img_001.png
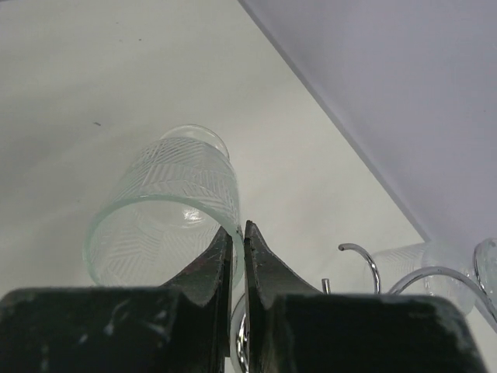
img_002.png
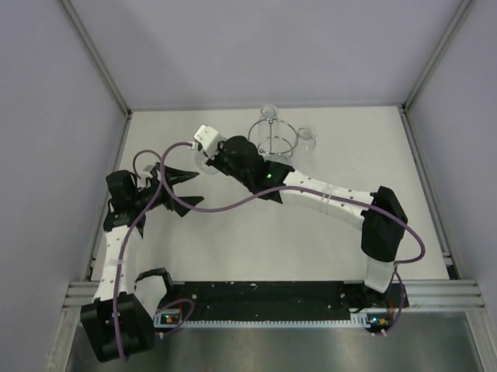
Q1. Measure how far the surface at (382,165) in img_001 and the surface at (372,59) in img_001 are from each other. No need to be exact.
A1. Close to 19 cm.

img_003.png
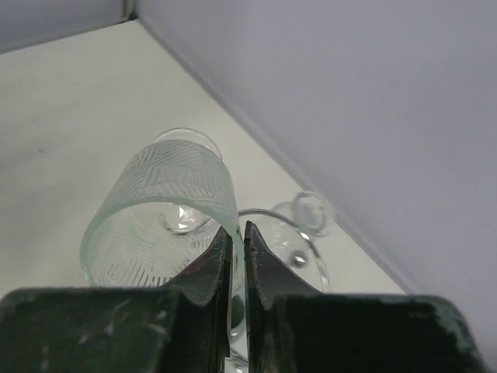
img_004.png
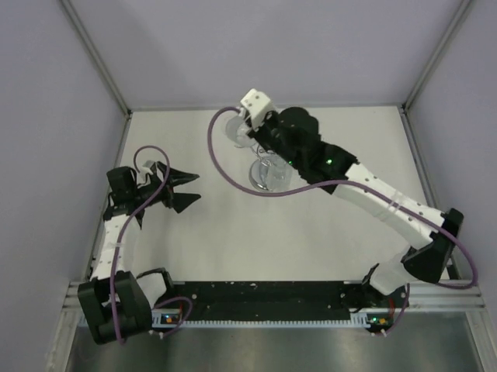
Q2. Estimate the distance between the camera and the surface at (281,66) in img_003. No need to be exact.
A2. That's 58 cm.

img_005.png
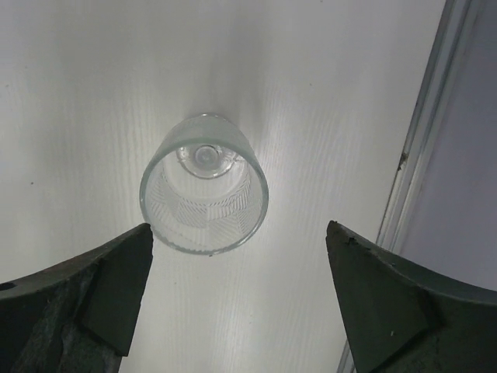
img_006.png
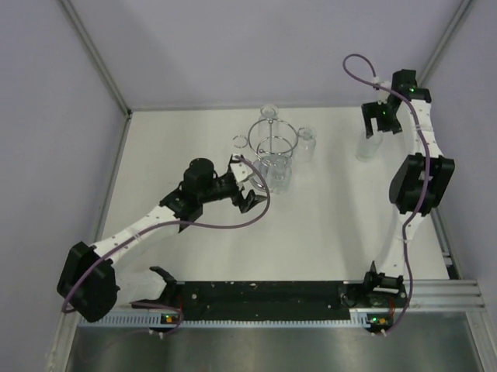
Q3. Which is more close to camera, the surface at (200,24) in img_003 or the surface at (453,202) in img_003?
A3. The surface at (453,202) in img_003 is closer to the camera.

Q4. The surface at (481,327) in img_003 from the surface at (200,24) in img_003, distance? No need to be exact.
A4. It's about 87 cm.

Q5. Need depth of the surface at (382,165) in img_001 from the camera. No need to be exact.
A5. Maybe 58 cm.

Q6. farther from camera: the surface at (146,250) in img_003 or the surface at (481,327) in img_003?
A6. Looks like the surface at (481,327) in img_003.

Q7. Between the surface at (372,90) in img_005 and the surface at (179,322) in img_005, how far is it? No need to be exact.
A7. That's roughly 30 cm.

